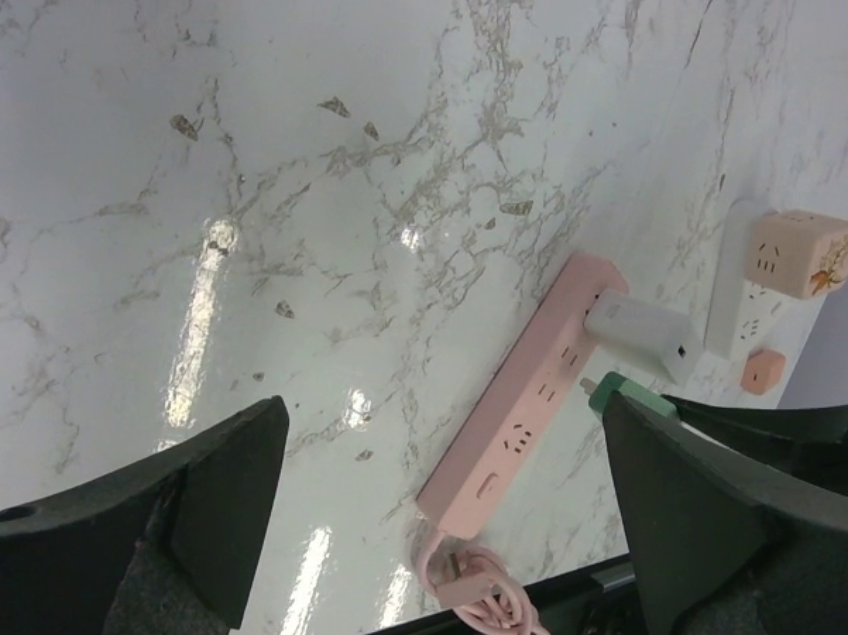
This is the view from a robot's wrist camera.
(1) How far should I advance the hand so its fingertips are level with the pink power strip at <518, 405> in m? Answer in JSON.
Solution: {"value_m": 0.11}
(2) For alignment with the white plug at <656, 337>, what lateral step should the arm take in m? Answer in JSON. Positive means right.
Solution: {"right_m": 0.12}
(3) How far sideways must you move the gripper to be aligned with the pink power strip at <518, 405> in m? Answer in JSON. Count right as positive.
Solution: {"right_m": 0.04}
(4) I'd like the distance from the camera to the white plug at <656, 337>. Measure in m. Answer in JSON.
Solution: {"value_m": 0.32}
